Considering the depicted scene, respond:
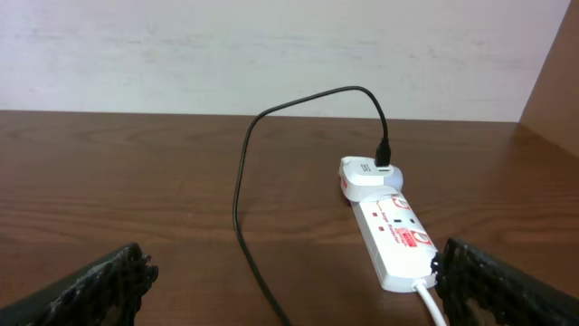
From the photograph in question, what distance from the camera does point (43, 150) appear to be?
1.524 feet

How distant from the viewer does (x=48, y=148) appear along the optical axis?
0.468m

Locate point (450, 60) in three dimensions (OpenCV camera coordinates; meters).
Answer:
(0.324, -0.200, 0.578)

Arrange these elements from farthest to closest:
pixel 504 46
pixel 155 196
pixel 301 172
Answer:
pixel 504 46 > pixel 301 172 > pixel 155 196

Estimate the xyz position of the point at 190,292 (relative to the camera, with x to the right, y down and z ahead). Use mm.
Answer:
(-87, 119, 264)

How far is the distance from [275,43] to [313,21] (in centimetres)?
7.8

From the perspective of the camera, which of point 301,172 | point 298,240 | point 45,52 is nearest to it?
point 298,240

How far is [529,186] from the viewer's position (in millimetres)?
437

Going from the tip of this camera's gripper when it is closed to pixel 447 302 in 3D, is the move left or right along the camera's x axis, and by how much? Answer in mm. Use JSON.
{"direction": "right", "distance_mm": 49}

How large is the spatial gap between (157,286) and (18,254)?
0.155 metres

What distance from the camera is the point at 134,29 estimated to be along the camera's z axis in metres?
0.520

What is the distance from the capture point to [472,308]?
0.078 metres

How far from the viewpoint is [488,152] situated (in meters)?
0.515

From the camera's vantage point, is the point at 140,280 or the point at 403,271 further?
the point at 403,271

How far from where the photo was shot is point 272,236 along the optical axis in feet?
1.068

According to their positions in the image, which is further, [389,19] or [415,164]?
[389,19]

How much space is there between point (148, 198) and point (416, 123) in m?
0.528

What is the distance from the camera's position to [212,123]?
567 millimetres

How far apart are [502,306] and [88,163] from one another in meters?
0.510

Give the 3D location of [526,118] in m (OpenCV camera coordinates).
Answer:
(0.522, -0.094, 0.631)

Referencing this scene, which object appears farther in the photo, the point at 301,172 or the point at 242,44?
the point at 242,44

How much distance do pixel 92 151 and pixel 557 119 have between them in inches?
33.66

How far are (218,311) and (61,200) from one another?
265mm

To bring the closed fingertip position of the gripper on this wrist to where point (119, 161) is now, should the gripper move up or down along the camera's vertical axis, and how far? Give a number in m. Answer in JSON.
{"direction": "up", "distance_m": 0.034}

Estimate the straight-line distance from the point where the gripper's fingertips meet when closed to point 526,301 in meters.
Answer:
0.061

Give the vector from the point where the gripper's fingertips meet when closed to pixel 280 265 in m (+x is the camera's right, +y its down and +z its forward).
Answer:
(-0.007, 0.069, 0.197)

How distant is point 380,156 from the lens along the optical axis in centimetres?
35.1
